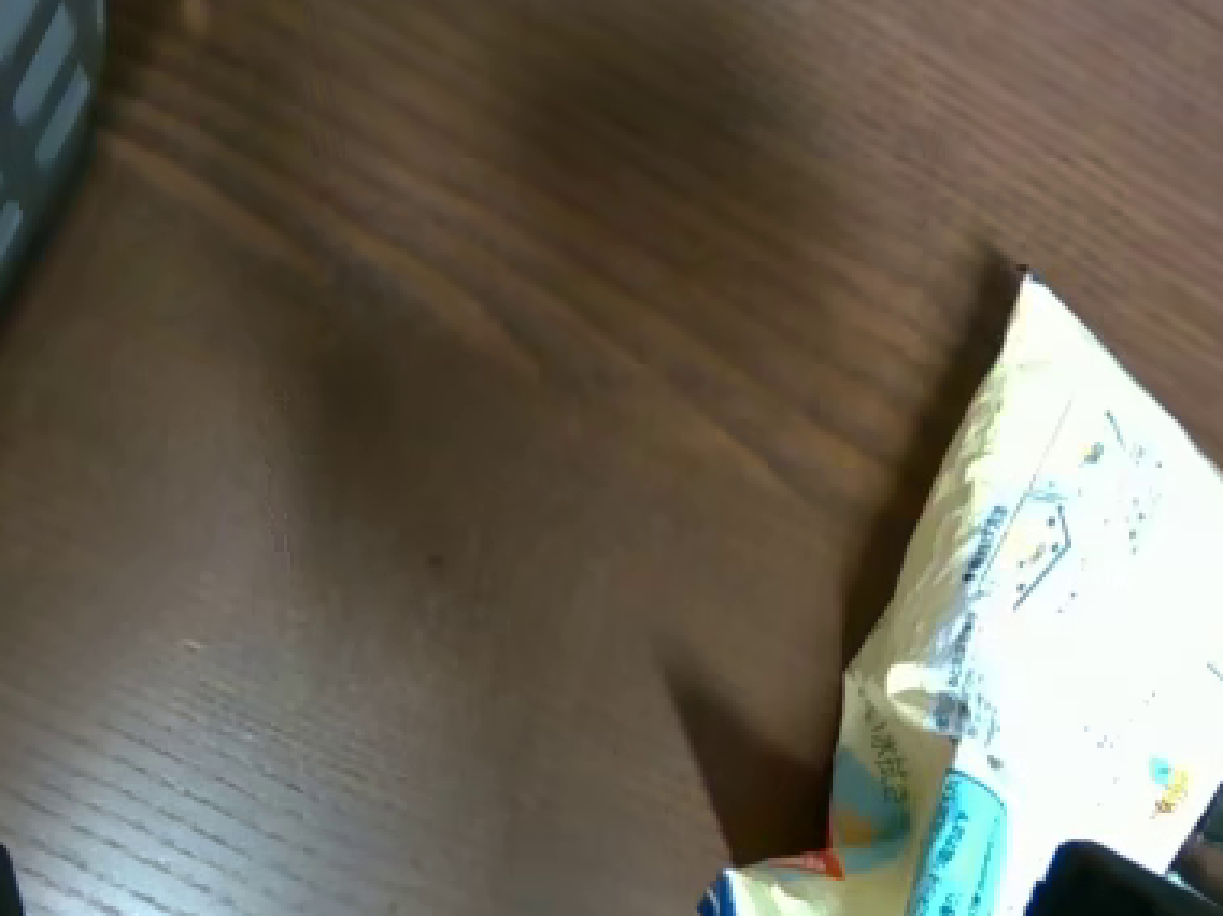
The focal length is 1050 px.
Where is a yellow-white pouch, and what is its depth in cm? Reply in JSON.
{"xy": [1108, 614], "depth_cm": 24.9}
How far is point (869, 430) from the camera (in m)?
0.291
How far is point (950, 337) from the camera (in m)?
0.297
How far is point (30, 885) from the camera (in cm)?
24.7
